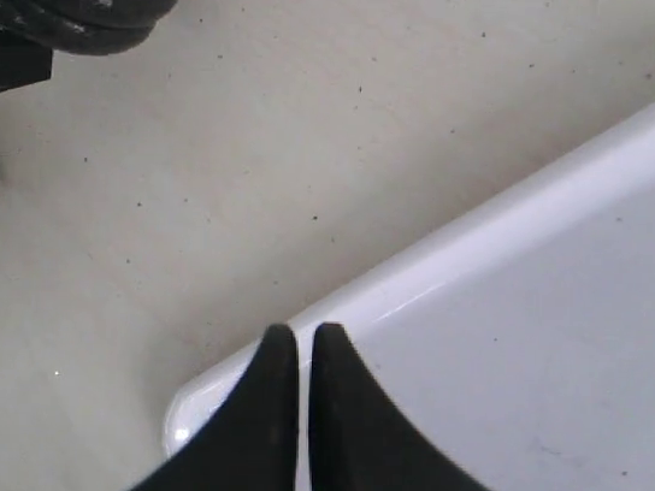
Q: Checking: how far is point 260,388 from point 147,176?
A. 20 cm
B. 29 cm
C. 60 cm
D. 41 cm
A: A. 20 cm
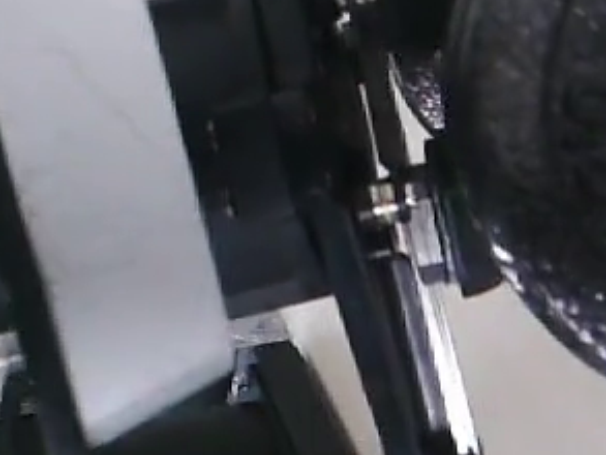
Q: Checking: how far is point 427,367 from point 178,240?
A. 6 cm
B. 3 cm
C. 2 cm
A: A. 6 cm
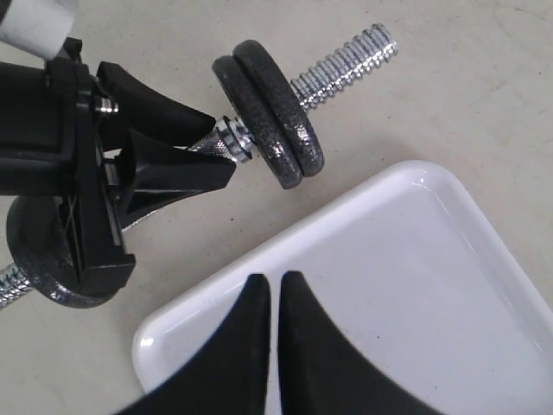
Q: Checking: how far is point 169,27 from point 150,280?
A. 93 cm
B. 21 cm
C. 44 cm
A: B. 21 cm
